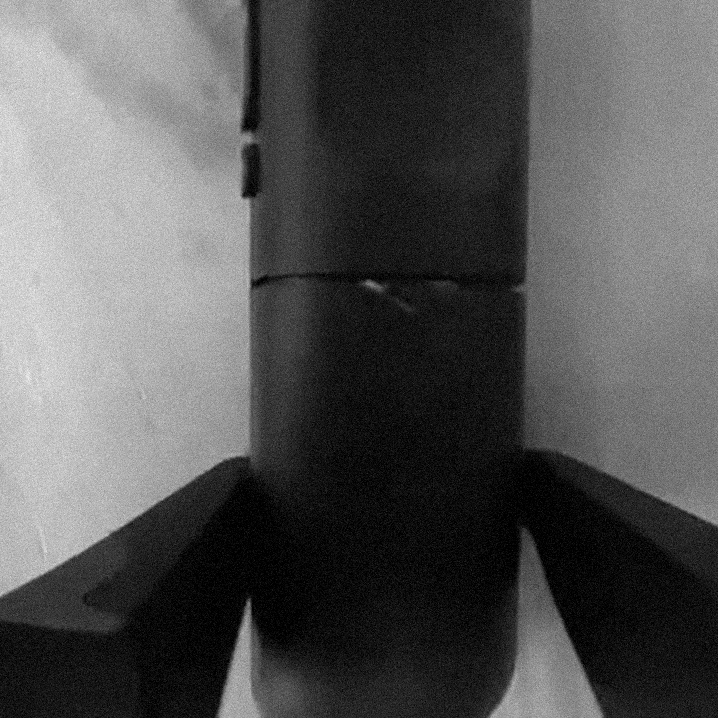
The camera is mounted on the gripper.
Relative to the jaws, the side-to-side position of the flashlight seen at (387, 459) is 0.3 centimeters to the left.
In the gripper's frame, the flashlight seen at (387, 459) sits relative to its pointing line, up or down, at 1.5 centimeters up.
